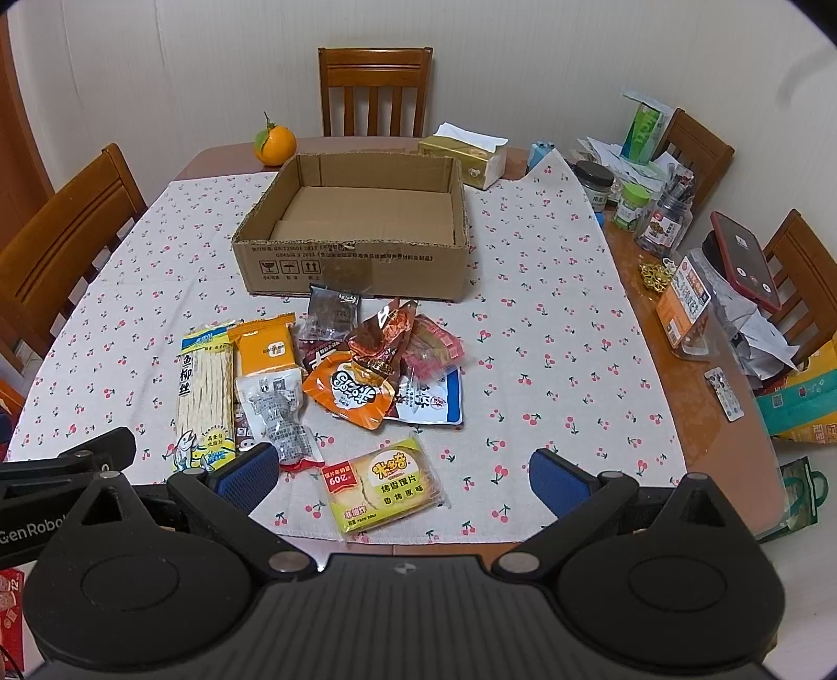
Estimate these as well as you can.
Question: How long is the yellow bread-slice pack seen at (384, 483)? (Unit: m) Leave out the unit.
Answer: 0.086

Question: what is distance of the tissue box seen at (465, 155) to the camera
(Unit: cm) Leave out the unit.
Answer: 57.3

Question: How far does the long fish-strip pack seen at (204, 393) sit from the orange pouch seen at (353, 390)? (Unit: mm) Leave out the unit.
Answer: 148

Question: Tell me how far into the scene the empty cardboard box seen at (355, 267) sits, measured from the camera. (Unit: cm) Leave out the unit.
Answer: 40.0

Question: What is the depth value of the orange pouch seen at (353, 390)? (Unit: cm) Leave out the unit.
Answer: 34.9

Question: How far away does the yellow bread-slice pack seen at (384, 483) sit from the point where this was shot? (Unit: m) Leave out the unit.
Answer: 0.292

